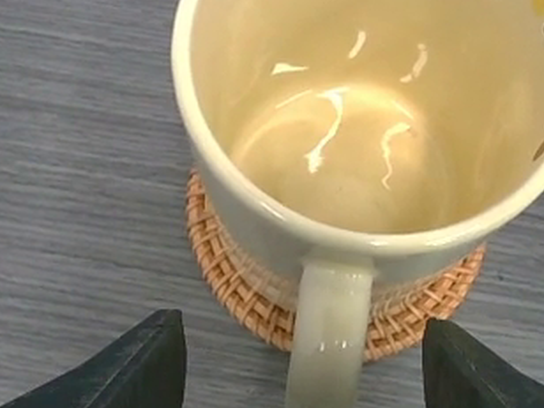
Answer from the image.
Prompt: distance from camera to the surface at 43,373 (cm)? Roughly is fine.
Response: In this image, the depth of the surface at 43,373 is roughly 21 centimeters.

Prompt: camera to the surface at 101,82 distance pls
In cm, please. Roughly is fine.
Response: The z-distance from the camera to the surface at 101,82 is 24 centimeters.

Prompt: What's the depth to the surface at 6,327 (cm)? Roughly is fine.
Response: In camera coordinates, the surface at 6,327 has a depth of 22 centimeters.

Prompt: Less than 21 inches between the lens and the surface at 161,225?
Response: yes

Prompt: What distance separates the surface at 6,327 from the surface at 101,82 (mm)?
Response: The real-world distance between the surface at 6,327 and the surface at 101,82 is approximately 88 millimeters.

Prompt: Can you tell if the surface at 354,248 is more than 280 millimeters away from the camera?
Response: no

